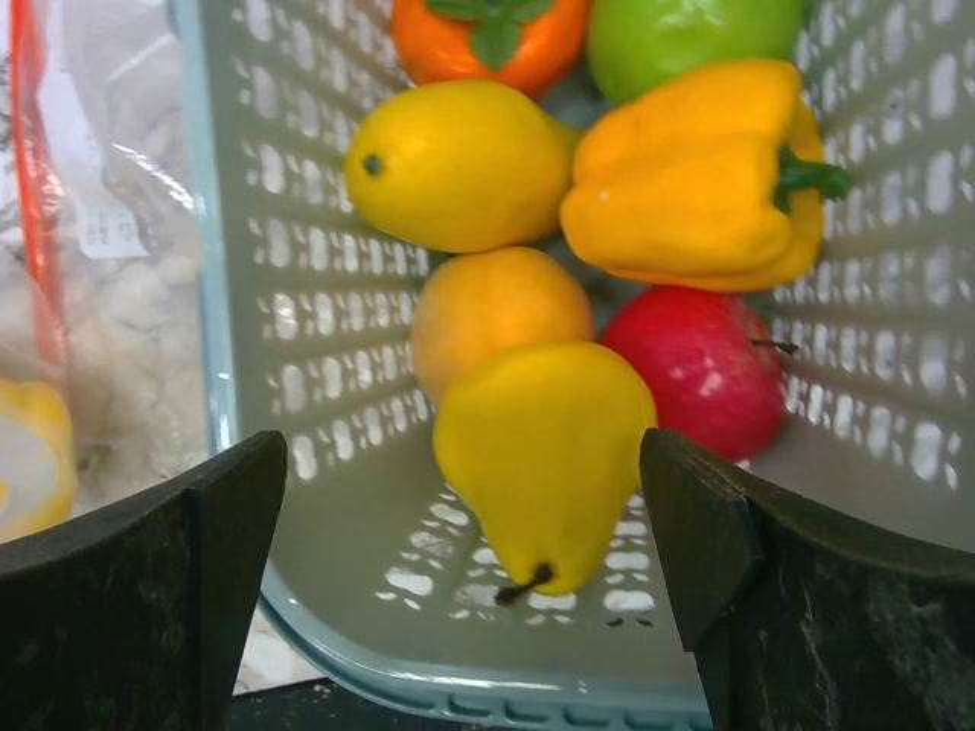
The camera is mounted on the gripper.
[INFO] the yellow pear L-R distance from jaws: right by 2.2 centimeters
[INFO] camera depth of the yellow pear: 17.5 centimeters
